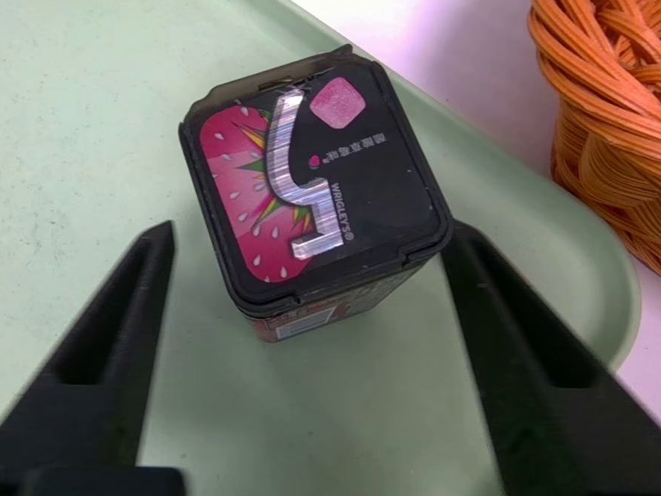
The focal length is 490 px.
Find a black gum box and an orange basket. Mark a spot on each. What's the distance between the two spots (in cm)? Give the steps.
Black gum box: pixel (324, 207), depth ≈ 8.6 cm
Orange basket: pixel (636, 41), depth ≈ 8.4 cm
Difference in the image plane ≈ 6.2 cm
Depth difference = 8.6 − 8.4 = 0.2 cm
Total distance = √(difference in the image plane² + depth difference²) = √(6.2² + 0.2²) = 6.2 cm
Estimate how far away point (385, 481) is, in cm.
14.9
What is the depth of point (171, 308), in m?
0.164
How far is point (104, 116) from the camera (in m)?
0.183
